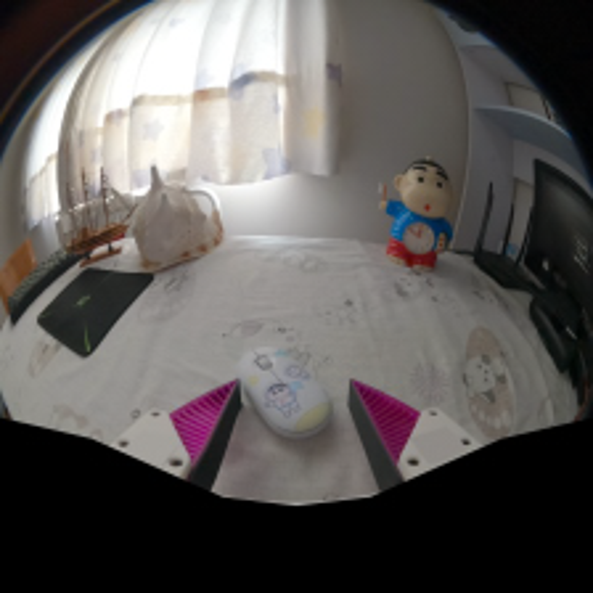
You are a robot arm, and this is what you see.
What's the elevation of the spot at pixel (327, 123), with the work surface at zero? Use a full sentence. Relative to the work surface, the height of the spot at pixel (327, 123) is 27.8 centimeters.
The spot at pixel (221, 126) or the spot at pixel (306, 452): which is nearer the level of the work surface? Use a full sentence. The one that's lower is the spot at pixel (306, 452).
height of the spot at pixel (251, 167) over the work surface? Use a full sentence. Relative to the work surface, the height of the spot at pixel (251, 167) is 14.7 centimeters.
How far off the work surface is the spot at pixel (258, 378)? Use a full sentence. The spot at pixel (258, 378) is 1.6 centimeters above the work surface.
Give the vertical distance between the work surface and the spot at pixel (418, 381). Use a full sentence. The spot at pixel (418, 381) is 0.0 centimeters above the work surface.
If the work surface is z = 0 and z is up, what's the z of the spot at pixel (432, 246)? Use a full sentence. Relative to the work surface, the height of the spot at pixel (432, 246) is 5.7 centimeters.
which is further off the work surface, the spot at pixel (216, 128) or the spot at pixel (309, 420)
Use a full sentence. Of the spot at pixel (216, 128) and the spot at pixel (309, 420), the spot at pixel (216, 128) is higher.
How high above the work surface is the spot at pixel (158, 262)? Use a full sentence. The spot at pixel (158, 262) is 1.6 centimeters above the work surface.
